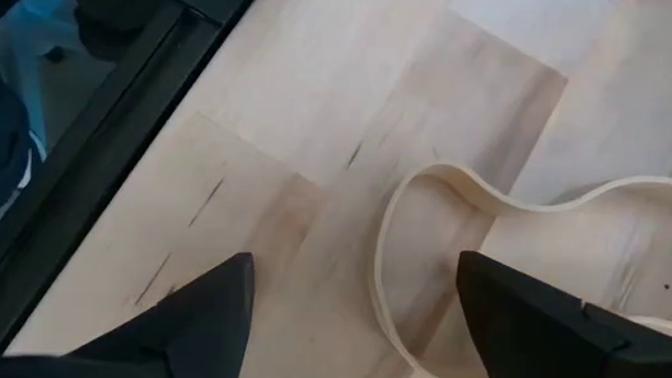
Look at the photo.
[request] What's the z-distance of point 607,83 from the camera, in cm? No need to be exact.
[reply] Around 13 cm.
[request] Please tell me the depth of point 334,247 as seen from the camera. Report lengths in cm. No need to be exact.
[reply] Close to 11 cm.
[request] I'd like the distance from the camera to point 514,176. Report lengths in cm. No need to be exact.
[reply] Point 514,176 sits about 12 cm away.
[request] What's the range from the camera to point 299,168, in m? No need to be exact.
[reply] Roughly 0.11 m.
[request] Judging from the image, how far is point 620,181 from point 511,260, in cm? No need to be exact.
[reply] My estimate is 4 cm.
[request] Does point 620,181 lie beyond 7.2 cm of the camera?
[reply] yes
